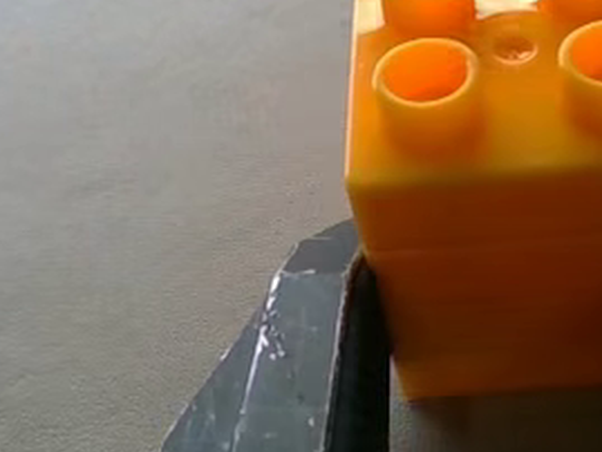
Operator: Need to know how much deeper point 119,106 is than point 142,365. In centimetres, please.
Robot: 4.6
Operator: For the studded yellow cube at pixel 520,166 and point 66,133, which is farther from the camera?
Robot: point 66,133
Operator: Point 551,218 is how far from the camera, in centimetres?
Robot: 7.6
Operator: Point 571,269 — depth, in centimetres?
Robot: 8.1
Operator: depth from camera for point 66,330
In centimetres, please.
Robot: 12.5
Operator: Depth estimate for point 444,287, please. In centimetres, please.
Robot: 8.5
